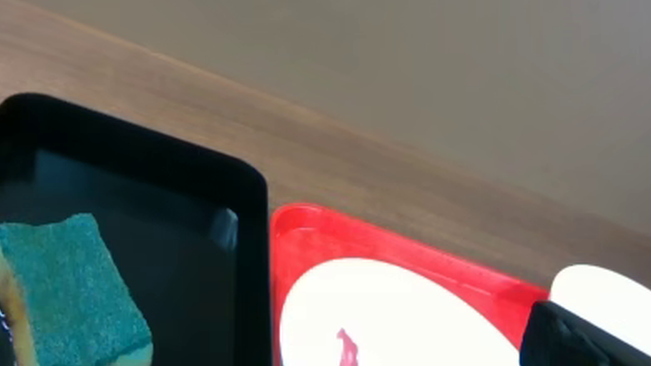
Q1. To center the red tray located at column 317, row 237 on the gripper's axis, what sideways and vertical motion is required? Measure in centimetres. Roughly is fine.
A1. 5 centimetres right; 18 centimetres down

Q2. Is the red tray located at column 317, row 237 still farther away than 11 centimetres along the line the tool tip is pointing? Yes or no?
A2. yes

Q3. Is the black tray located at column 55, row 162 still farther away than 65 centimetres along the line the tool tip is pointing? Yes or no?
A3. no

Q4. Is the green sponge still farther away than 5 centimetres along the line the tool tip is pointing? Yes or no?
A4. yes

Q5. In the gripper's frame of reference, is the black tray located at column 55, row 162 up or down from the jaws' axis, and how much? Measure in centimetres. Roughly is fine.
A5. 11 centimetres down

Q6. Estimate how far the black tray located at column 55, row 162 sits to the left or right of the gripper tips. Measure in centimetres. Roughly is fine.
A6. 14 centimetres left

